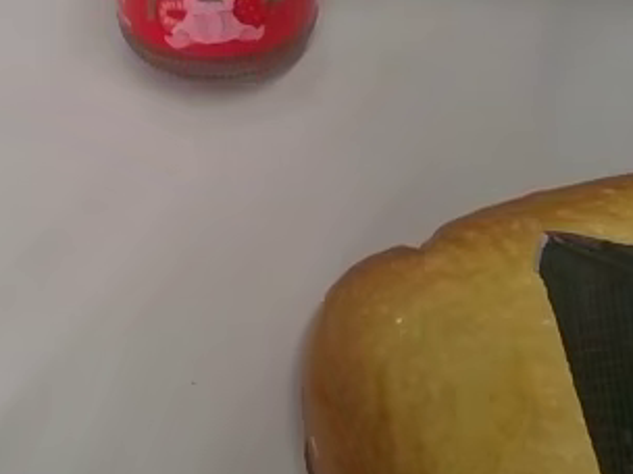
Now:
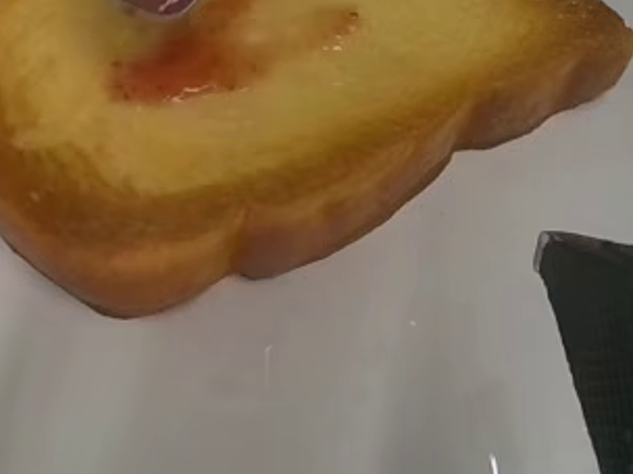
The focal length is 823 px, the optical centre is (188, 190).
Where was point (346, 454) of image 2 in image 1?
out of view
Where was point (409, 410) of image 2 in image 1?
out of view
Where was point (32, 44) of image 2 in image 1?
[431, 365]
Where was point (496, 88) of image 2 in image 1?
out of view
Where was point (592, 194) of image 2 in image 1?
out of view
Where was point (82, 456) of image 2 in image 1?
out of view
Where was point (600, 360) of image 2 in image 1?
on the gripper
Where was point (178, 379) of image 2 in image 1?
out of view
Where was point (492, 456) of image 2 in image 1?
out of view
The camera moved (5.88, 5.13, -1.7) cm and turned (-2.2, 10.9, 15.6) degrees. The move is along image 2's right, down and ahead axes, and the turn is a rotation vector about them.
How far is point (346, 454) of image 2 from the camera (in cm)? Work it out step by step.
Match in image 1: out of view, so can't triangulate
Depth by eye ≈ 14.9 cm
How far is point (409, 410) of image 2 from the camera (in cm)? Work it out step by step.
Match in image 1: out of view, so can't triangulate
Depth by eye ≈ 15.3 cm
